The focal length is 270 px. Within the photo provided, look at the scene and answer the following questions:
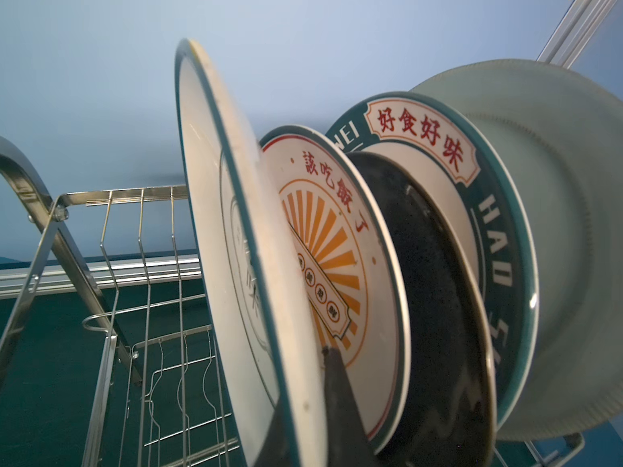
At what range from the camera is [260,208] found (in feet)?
0.209

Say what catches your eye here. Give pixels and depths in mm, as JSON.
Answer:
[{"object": "black plate", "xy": [438, 292], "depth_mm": 99}, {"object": "teal-rimmed plate", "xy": [501, 225], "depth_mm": 109}, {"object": "sunburst plate", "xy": [338, 250], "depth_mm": 139}, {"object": "white cloud-emblem plate", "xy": [217, 225], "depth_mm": 191}, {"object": "pale green plate", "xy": [593, 242], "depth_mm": 131}]

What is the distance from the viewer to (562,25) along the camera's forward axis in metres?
0.397

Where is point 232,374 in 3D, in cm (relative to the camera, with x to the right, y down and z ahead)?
(-5.3, 8.8, 18.7)

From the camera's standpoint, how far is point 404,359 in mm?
103

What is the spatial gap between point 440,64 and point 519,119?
0.304 metres

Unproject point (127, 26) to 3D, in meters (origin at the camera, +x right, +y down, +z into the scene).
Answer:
(-0.194, -0.203, 0.264)

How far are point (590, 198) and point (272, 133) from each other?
0.530 feet

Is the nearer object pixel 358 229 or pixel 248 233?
pixel 248 233

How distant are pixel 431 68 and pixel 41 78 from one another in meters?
0.494

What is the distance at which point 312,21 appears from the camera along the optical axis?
30.9 centimetres

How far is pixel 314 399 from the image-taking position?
0.207 ft

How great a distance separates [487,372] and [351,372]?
62mm

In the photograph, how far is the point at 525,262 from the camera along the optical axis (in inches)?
3.96

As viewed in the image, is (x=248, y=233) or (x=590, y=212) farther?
(x=590, y=212)

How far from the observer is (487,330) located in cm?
8.8

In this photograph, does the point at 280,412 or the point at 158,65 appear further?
the point at 158,65

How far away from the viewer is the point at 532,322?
0.100 meters
